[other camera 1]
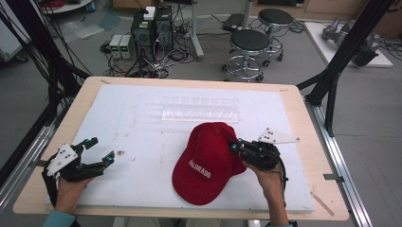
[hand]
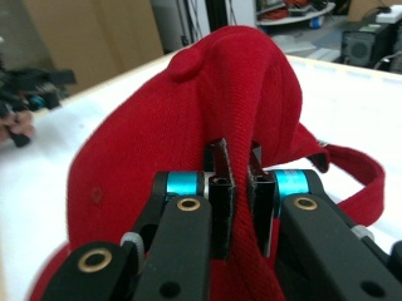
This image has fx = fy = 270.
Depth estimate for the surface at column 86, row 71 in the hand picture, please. 1.831 metres.
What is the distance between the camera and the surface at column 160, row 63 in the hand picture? 0.669 metres.
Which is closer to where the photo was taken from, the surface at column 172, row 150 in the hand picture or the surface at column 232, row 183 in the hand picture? The surface at column 232, row 183 in the hand picture.
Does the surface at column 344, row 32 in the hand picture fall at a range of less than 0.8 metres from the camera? No.
